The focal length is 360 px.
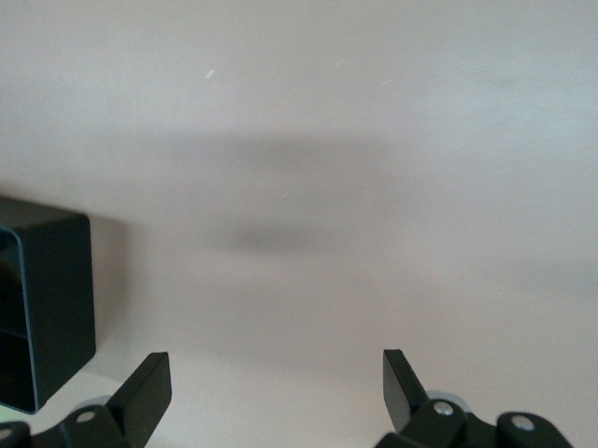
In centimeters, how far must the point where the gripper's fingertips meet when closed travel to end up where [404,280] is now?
25.3

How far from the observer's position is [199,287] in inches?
17.89

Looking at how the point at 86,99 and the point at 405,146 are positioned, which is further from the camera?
the point at 86,99

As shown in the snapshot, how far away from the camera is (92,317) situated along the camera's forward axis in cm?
50.7

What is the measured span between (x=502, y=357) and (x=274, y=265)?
265 millimetres

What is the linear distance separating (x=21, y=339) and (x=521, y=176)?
665mm

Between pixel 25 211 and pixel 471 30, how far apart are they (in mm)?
524

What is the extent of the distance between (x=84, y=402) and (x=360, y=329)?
0.46m

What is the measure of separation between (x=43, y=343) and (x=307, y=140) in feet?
1.26

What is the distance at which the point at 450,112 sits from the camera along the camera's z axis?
0.34 meters

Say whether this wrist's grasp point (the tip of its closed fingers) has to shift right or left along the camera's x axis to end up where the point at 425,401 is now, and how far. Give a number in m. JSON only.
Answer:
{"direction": "right", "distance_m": 0.049}

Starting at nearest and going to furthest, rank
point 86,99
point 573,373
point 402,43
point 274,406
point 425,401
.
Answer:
point 425,401 < point 402,43 < point 573,373 < point 86,99 < point 274,406

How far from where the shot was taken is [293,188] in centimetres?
39.1

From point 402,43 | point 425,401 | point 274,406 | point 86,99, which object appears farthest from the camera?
point 274,406

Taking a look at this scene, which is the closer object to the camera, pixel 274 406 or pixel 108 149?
pixel 108 149

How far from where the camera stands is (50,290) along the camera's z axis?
0.42m

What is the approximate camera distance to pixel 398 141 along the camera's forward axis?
0.35 metres

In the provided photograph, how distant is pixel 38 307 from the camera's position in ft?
1.32

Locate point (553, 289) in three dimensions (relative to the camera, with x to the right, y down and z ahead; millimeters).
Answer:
(247, 63, 351)

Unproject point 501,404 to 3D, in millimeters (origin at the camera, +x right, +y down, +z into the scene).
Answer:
(219, 197, 393)

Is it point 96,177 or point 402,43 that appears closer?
point 402,43

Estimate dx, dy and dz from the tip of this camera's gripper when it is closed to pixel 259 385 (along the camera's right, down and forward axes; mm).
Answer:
(-44, 150, 306)

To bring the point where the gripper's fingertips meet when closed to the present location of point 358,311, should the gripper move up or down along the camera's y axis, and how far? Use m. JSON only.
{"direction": "down", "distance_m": 0.037}

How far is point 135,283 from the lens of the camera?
479mm

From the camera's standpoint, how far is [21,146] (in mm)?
468

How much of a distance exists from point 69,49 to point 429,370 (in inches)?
21.77

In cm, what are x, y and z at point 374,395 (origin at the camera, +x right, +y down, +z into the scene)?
(8.7, 20.3, 43.0)
